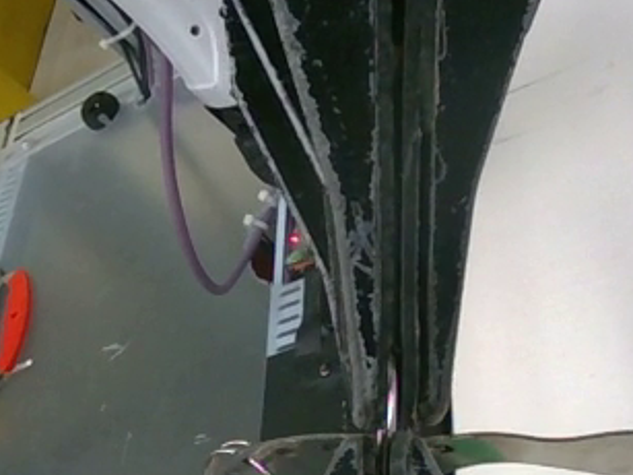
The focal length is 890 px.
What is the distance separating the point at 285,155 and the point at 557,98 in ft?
1.46

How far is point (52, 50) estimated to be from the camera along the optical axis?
2.94m

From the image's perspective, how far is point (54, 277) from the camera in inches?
31.98

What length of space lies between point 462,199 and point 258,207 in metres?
0.56

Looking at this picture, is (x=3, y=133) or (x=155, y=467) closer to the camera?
(x=155, y=467)

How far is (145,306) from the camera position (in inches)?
28.05

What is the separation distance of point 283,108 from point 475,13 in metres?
0.05

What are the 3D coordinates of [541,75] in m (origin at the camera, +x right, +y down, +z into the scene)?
(0.152, -0.108, 0.603)

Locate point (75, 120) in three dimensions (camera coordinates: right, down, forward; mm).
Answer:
(-243, -115, 951)

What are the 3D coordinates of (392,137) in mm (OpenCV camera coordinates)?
(12, -15, 135)

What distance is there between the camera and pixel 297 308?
611mm

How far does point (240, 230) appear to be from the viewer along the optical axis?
69.6cm

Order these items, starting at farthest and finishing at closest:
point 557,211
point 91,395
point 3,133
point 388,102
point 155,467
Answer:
1. point 3,133
2. point 91,395
3. point 155,467
4. point 557,211
5. point 388,102

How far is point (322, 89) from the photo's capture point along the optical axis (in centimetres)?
13.3

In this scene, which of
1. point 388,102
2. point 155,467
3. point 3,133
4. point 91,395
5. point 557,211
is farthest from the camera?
point 3,133

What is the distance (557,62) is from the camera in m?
0.60

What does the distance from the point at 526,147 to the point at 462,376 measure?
6.42 inches

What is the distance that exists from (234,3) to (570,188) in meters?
0.40

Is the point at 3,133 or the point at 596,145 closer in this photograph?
the point at 596,145

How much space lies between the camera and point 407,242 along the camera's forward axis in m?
0.14

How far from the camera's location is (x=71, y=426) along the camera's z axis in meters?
0.68

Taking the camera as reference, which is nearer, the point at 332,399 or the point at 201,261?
the point at 332,399

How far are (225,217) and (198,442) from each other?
19.5 centimetres
